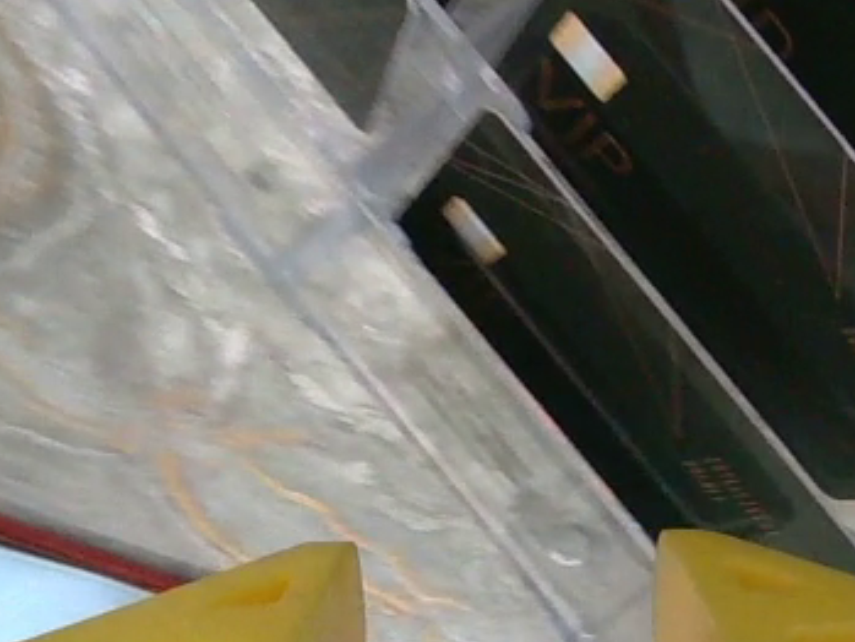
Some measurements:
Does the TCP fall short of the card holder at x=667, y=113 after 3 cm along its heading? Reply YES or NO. YES
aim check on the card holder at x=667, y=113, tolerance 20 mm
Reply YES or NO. NO
